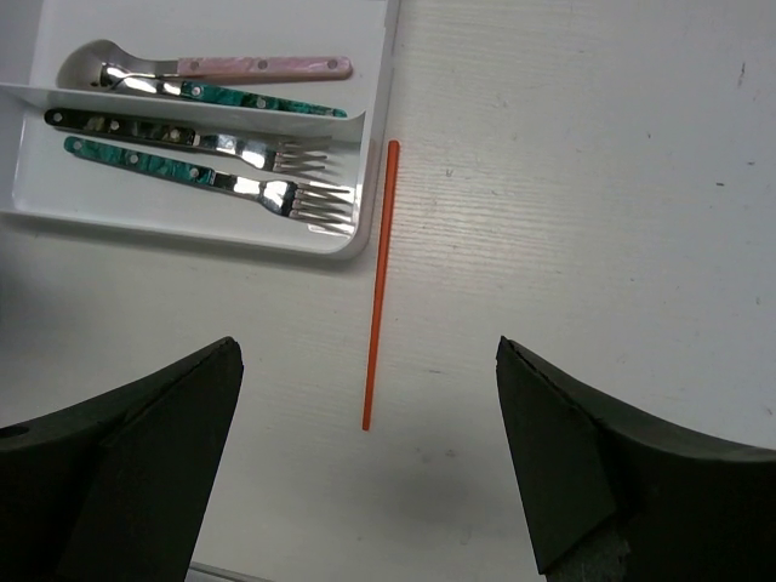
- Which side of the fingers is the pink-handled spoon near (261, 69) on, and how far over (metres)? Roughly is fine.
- That's 0.08 m left.
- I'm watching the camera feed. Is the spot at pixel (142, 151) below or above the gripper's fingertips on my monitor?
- In the shot, the spot at pixel (142, 151) is above the gripper's fingertips.
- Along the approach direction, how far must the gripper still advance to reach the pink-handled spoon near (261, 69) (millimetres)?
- It's 230 mm.
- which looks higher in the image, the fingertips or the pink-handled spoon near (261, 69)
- The pink-handled spoon near (261, 69) is higher in the image.
